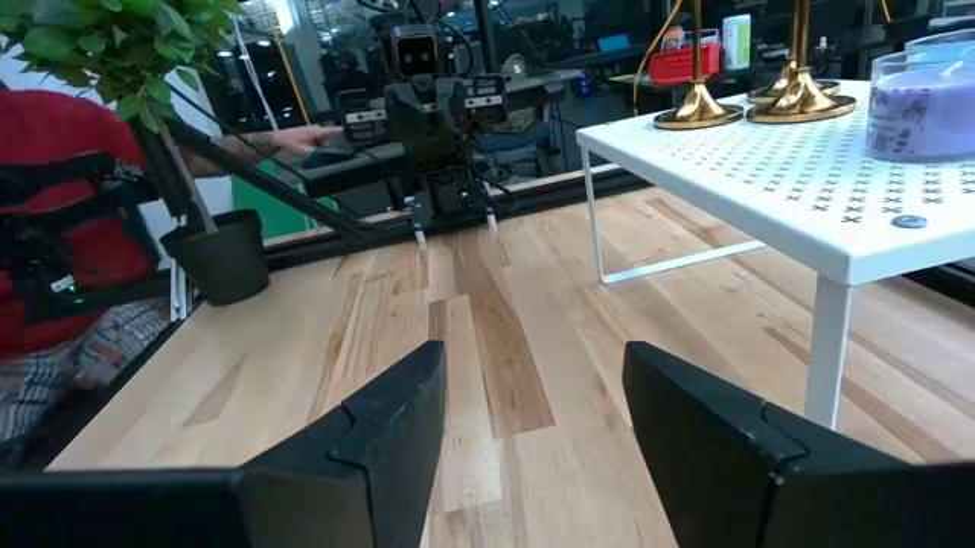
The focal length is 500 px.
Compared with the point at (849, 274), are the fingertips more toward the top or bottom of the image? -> bottom
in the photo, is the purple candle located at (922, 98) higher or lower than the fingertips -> higher
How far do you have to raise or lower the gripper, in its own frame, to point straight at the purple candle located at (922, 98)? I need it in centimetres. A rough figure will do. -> 6 centimetres up
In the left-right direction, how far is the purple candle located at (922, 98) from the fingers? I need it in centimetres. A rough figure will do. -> 17 centimetres right
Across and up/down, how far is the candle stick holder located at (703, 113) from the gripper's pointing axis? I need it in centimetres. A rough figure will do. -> 14 centimetres right; 4 centimetres up
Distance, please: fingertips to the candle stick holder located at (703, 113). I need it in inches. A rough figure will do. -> around 13 inches
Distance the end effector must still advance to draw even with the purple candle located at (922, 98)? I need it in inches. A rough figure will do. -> around 5 inches
